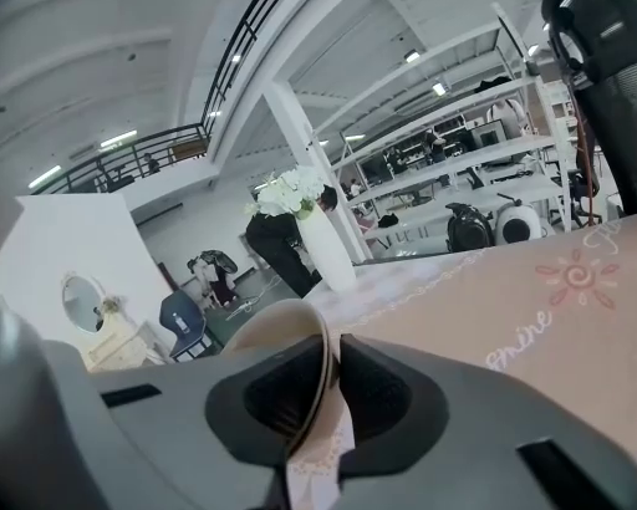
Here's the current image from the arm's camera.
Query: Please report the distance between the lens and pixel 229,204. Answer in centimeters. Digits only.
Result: 471.6
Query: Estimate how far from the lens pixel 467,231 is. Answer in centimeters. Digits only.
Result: 109.3
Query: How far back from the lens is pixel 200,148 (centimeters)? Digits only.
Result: 347.9
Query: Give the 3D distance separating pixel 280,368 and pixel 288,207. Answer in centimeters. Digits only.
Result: 27.1
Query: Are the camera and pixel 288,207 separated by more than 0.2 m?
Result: yes
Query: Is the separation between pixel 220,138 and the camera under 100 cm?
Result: no
